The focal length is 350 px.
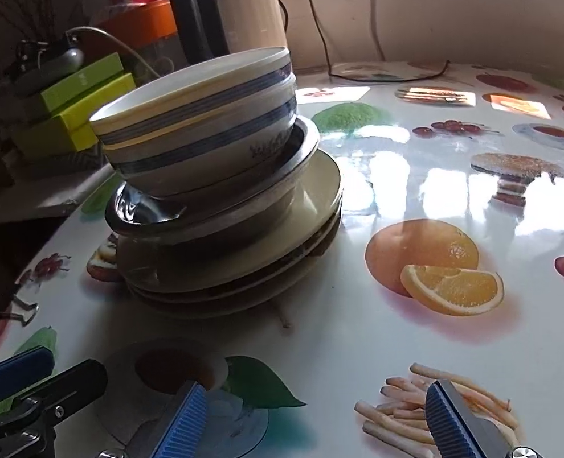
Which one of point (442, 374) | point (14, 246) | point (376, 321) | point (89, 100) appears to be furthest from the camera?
point (14, 246)

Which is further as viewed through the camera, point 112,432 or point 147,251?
point 147,251

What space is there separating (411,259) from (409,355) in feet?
0.20

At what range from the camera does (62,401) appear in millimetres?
110

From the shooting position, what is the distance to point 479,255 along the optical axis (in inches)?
6.81

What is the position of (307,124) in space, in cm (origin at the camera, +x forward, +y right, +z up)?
(19.6, 1.3, 6.1)

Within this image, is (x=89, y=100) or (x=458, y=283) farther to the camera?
(x=89, y=100)

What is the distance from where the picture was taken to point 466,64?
516 millimetres

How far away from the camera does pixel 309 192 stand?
0.661ft

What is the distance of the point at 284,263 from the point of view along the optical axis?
0.17 m

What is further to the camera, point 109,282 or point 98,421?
point 109,282

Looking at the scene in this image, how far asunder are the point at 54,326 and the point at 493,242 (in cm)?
30.1

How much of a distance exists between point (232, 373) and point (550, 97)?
52.9 cm

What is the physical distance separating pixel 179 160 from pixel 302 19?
61.0 centimetres

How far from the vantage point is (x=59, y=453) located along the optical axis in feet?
0.44

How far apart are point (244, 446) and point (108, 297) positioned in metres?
0.15

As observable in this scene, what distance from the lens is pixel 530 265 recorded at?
0.16 m

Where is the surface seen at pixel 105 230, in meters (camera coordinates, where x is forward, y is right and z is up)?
(0.297, -0.163, 0.004)

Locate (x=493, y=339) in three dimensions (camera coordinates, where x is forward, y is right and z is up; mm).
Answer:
(132, 96, -47)

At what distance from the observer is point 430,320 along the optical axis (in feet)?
0.49

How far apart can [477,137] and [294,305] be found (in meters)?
0.24

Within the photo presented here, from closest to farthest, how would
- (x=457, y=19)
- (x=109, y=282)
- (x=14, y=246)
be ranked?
1. (x=109, y=282)
2. (x=457, y=19)
3. (x=14, y=246)

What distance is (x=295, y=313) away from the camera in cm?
17.2
